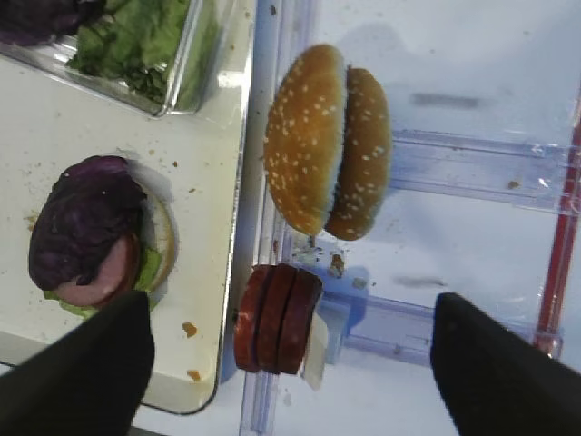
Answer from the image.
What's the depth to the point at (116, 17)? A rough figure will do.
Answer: 277 millimetres
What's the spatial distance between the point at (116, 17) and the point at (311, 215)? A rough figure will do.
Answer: 184 millimetres
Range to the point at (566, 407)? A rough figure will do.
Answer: 69 millimetres
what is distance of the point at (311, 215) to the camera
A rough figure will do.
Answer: 204 millimetres
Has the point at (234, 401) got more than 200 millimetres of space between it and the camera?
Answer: yep
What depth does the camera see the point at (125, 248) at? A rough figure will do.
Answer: 282 millimetres
